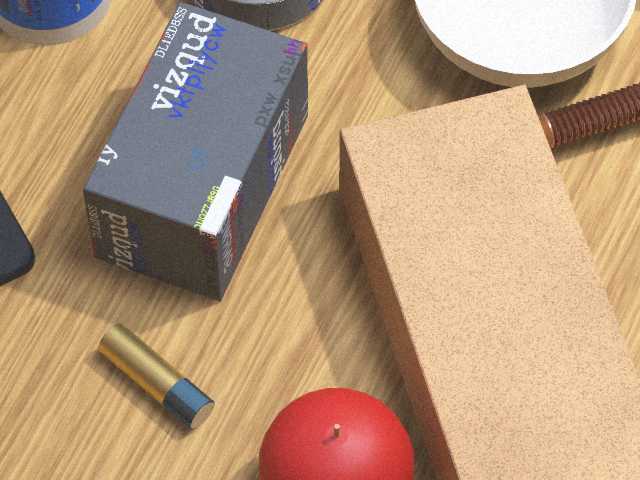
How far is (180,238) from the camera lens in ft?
3.918

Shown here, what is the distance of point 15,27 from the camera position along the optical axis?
4.291 ft

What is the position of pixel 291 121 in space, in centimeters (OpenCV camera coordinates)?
(-1.5, -6.2, 125.8)

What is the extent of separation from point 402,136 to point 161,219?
0.131 meters

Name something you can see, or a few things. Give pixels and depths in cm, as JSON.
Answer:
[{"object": "battery", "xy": [156, 376], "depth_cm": 119.8}]

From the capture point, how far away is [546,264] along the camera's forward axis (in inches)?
46.47

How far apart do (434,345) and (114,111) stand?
0.247m

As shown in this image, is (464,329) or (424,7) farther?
(424,7)

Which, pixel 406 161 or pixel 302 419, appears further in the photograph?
pixel 406 161

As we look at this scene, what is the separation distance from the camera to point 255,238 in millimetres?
1257

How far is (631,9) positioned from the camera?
1272mm

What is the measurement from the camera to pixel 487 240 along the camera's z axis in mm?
1187

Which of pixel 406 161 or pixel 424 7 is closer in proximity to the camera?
pixel 406 161

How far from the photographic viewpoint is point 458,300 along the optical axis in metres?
1.171

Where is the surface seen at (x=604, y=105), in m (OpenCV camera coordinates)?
(0.150, -0.071, 1.266)

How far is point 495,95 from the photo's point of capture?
122.9 cm

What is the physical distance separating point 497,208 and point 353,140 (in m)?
0.082

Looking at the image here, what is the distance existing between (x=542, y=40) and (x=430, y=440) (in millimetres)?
256
